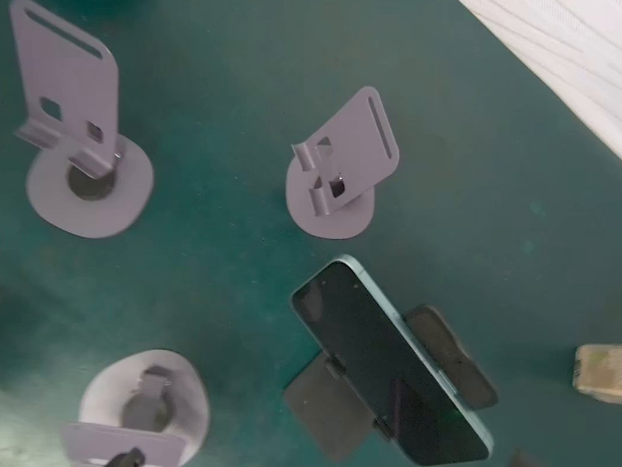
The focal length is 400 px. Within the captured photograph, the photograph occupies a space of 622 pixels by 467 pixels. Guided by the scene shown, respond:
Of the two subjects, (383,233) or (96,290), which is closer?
(96,290)

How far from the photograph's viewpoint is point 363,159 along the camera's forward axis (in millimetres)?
272

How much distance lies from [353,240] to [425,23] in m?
0.247

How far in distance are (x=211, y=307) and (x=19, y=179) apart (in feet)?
0.554

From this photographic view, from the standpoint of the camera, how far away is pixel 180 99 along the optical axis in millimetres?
351

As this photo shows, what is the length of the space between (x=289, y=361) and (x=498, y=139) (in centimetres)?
30.6

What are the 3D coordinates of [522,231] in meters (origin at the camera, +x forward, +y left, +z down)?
(0.400, -0.218, -0.002)

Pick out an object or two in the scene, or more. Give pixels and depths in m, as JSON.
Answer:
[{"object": "dark-screened phone", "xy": [388, 363], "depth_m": 0.245}, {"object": "black phone stand", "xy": [319, 415], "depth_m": 0.306}]

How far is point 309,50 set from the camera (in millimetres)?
393

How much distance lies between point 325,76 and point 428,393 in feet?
0.937

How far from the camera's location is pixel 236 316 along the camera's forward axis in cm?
31.7

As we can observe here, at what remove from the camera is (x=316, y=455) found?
305 millimetres

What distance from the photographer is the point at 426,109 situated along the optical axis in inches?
16.07

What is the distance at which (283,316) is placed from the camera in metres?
0.326

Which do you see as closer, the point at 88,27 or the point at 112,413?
the point at 112,413

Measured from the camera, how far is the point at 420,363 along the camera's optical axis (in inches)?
9.03

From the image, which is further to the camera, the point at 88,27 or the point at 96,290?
the point at 88,27

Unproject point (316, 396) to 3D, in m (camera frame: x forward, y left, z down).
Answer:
(0.310, -0.006, 0.121)
